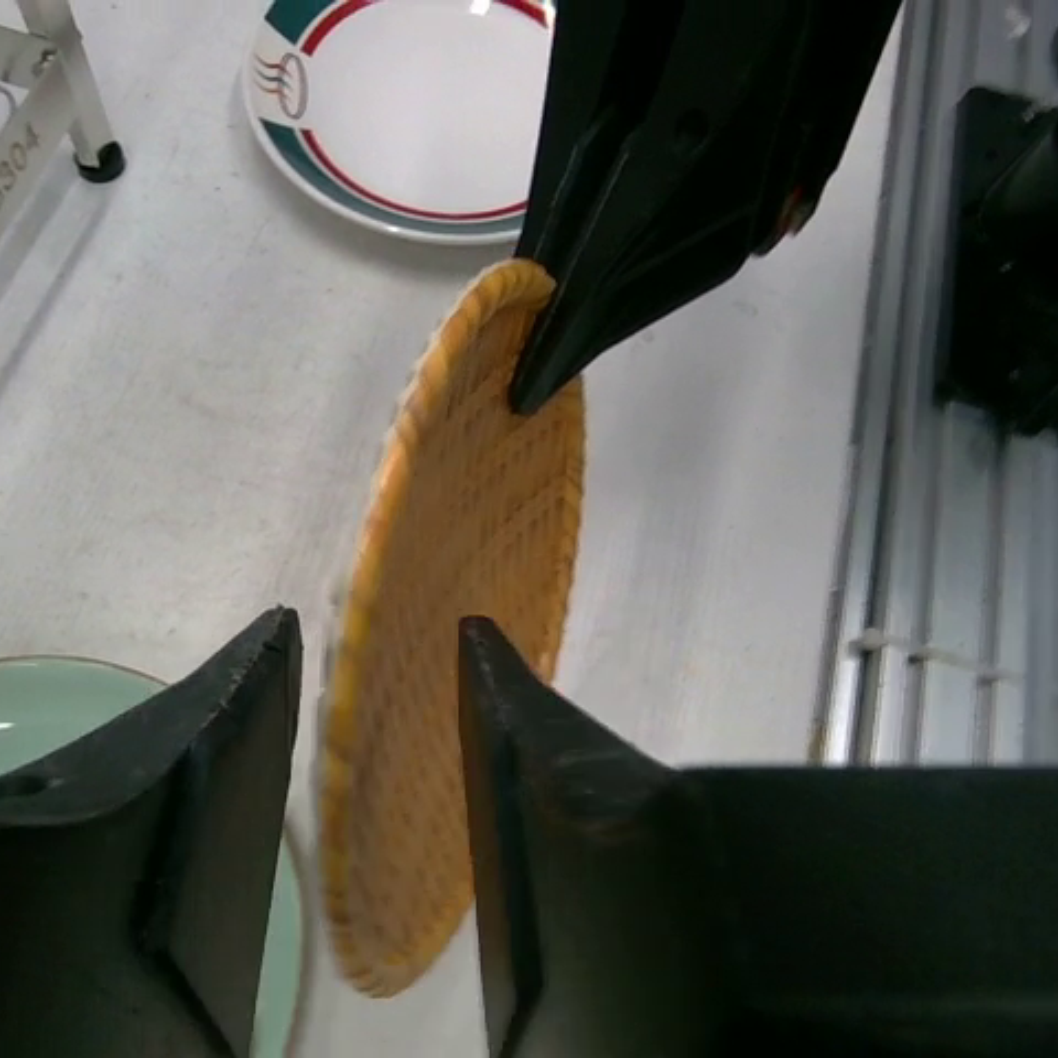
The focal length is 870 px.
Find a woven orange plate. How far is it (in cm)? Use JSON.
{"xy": [474, 505], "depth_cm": 22.5}
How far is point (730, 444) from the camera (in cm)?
38.5
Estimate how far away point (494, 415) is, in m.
0.222
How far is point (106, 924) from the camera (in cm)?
6.4
